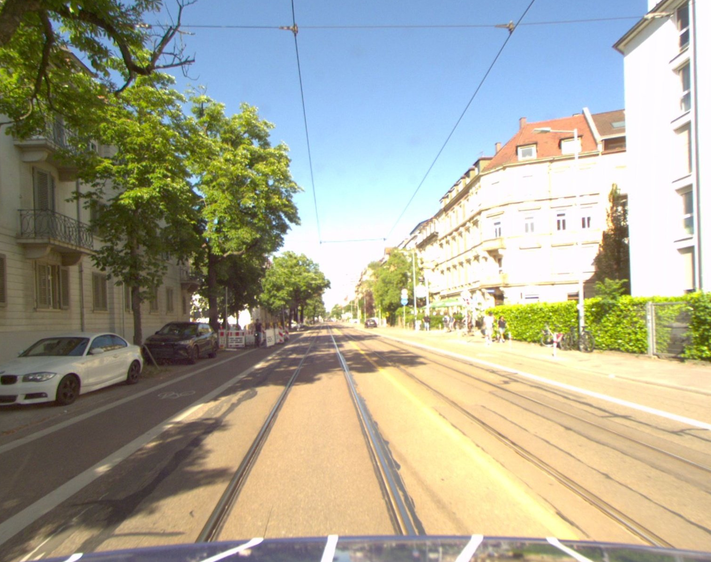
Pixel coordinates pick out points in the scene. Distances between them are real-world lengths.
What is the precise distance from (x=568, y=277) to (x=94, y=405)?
131 feet

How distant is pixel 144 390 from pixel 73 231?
1001cm

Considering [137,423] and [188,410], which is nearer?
[137,423]

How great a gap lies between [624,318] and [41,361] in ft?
55.5

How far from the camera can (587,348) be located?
16.4m

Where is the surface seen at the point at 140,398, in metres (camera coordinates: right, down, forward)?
(-4.95, 2.69, 9.35)

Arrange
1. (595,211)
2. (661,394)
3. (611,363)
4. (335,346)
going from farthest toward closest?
(595,211), (335,346), (611,363), (661,394)

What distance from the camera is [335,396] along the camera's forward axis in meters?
8.92

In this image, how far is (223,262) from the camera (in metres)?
22.0

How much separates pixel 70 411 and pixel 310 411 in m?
4.83

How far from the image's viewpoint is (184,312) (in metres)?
29.8

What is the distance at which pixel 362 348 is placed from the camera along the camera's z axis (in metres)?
20.5

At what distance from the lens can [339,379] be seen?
35.8 feet

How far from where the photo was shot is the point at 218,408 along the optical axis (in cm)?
784

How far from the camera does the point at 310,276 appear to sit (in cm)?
6321

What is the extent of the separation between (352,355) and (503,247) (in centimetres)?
2839

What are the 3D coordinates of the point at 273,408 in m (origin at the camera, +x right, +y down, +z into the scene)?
(-1.54, 2.40, 7.73)

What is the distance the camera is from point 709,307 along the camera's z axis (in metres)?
11.6

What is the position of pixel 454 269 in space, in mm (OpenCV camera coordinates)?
(12219, -1298, 54048)

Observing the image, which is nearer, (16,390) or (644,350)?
(16,390)

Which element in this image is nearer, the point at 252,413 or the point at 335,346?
the point at 252,413

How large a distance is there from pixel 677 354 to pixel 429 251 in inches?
2183

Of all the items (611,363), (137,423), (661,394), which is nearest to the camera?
(137,423)
